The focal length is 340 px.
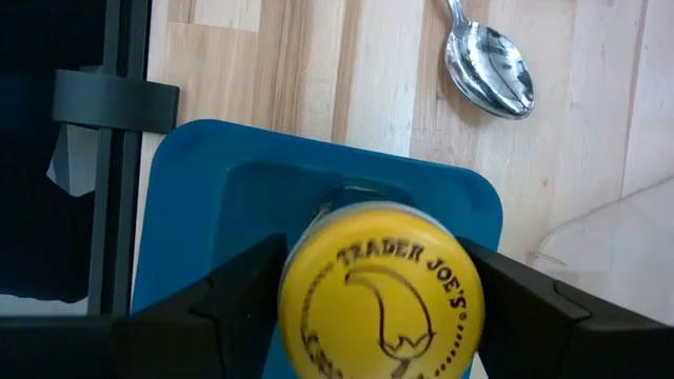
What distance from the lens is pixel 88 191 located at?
0.578 feet

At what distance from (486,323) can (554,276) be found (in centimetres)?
15.5

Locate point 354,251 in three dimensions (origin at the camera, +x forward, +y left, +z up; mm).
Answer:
(70, -4, -12)

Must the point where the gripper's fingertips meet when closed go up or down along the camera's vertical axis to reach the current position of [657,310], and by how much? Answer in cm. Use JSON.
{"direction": "down", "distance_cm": 5.5}

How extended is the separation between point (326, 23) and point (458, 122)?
0.295 ft

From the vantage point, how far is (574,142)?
199 millimetres

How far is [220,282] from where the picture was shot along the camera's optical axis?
71mm

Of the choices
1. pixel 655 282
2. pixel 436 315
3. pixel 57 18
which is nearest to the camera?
pixel 436 315

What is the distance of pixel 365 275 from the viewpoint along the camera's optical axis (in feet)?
0.231

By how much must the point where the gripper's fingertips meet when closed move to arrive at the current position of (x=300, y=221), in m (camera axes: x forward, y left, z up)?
(0.077, 0.030, 0.002)

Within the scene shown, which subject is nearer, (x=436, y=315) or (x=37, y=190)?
(x=436, y=315)

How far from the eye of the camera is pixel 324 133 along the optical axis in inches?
7.27

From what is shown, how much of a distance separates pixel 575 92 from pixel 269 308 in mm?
211

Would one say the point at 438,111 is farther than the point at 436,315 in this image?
Yes

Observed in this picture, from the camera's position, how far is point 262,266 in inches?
3.18

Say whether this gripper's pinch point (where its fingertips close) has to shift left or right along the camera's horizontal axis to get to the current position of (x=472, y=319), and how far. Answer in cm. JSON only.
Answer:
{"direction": "right", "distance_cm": 1.9}

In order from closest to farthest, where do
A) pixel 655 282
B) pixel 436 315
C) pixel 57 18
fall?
pixel 436 315 < pixel 57 18 < pixel 655 282

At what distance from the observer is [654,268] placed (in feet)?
0.684

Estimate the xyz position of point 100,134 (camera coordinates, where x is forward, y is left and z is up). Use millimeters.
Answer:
(173, 120, 29)

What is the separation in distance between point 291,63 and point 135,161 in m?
0.096

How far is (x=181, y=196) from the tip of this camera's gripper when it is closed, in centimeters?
6.8

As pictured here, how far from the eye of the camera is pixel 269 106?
182 millimetres

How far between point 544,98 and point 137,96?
22.0cm

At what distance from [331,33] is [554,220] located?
6.58 inches

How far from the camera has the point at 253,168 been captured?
0.182 meters

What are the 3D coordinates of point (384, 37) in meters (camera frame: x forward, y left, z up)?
(0.185, -0.026, 0.083)

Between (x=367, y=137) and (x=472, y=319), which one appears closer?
(x=472, y=319)
